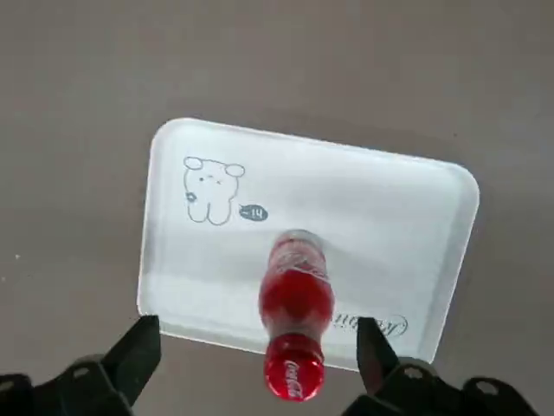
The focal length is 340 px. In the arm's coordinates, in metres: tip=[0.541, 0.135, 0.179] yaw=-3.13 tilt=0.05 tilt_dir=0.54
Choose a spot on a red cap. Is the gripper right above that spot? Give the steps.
Red cap: at (294, 377)
Going straight down, the gripper lands at: (273, 270)
Offset right in the image ≈ 0.016 m
Offset up in the image ≈ -0.024 m
Image right, in the arm's axes = (cos(yaw), sin(yaw)) = (cos(-3.13), sin(-3.13)) = (-1.000, -0.012)
Image up, in the arm's axes = (-sin(yaw), cos(yaw)) = (0.012, -1.000)
Move = offset right * image right + offset up * image up = 0.016 * (-1.000, -0.012) + (-0.024) * (0.012, -1.000) = (-0.016, 0.024) m
New position = tip + move = (0.541, 0.135) + (-0.016, 0.024) = (0.525, 0.159) m
Length of the move = sqrt((-0.016)^2 + 0.024^2) = 0.029 m
Lined up (within 0.02 m)? 0.029 >= 0.02, so no
